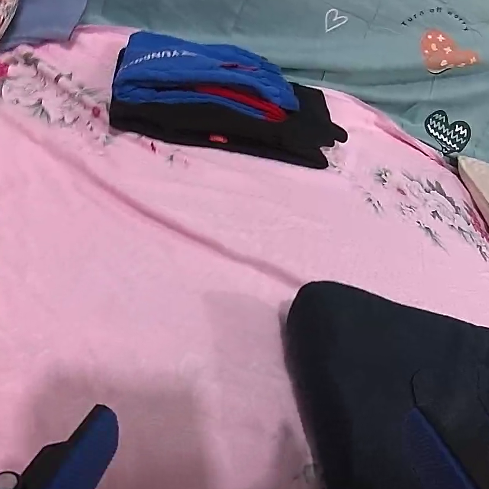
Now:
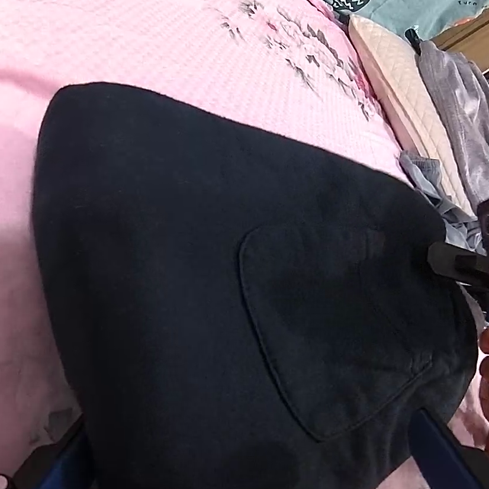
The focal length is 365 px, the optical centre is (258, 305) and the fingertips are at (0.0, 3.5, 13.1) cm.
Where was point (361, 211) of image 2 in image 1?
[472, 353]
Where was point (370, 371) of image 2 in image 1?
[484, 449]
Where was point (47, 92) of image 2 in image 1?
[275, 274]
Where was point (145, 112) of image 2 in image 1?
[354, 304]
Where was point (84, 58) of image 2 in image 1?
[288, 247]
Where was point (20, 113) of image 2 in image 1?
[260, 289]
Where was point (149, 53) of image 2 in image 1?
[327, 239]
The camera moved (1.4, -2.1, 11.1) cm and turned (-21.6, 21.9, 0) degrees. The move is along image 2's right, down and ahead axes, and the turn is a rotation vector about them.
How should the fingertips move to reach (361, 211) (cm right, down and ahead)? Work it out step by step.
In image 1: (472, 353)
Lens distortion: too large to triangulate
Depth ≈ 16.7 cm
Right of the camera ≈ 5.0 cm
Down from the camera ≈ -4.5 cm
Offset = (right, down, depth) - fingertips = (5.0, -4.5, 16.7) - (0.0, 3.5, 13.1) = (5.0, -8.0, 3.6) cm
Between the fingers? no
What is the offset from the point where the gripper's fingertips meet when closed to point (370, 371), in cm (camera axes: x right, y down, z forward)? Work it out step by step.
In image 1: (484, 449)
Lens distortion: too large to triangulate
Depth ≈ 14.1 cm
Right of the camera ≈ 4.5 cm
Down from the camera ≈ 2.7 cm
Offset = (right, down, depth) - fingertips = (4.5, 2.7, 14.1) - (0.0, 3.5, 13.1) = (4.5, -0.8, 1.0) cm
Between the fingers? maybe
